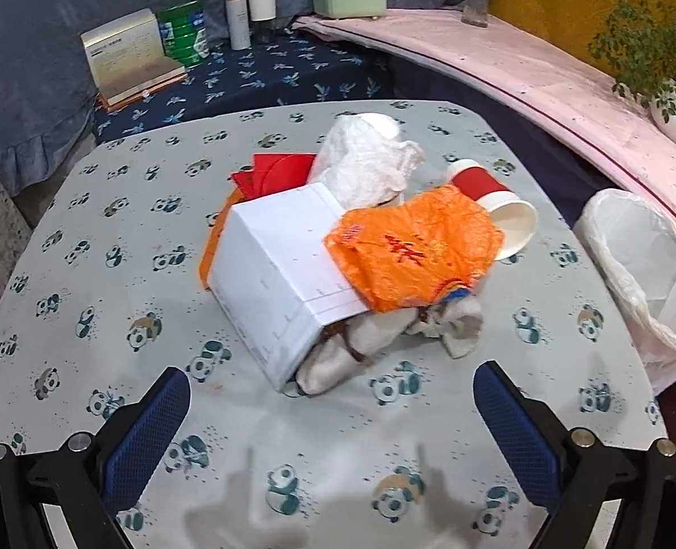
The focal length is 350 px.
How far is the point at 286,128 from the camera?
1.462ft

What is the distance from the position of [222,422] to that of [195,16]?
3.094 feet

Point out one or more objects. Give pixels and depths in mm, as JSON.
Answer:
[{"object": "white box", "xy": [280, 271], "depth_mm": 202}, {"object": "orange plastic bag", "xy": [413, 254], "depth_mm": 225}, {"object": "tipped red paper cup", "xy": [503, 209], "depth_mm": 258}, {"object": "table", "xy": [74, 327], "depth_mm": 252}]

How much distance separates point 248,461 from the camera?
0.647 ft

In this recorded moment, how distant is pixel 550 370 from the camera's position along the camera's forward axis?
22.9 cm

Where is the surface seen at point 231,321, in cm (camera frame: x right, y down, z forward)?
(-8.3, 3.7, 26.1)

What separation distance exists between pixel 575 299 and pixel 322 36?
36.84 inches

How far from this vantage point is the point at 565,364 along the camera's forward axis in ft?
0.76

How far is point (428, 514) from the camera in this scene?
0.17 metres

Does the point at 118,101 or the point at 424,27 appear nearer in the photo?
the point at 118,101

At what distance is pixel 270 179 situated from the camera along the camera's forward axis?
0.28m

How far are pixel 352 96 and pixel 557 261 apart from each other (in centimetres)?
69.1

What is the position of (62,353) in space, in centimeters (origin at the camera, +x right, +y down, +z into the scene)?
(-24.8, 7.4, 23.6)

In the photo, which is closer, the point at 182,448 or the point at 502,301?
the point at 182,448

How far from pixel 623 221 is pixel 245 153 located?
1.785 ft

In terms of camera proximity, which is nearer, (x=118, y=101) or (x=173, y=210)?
(x=173, y=210)

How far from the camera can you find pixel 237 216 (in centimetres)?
22.6

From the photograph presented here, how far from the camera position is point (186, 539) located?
0.16 meters
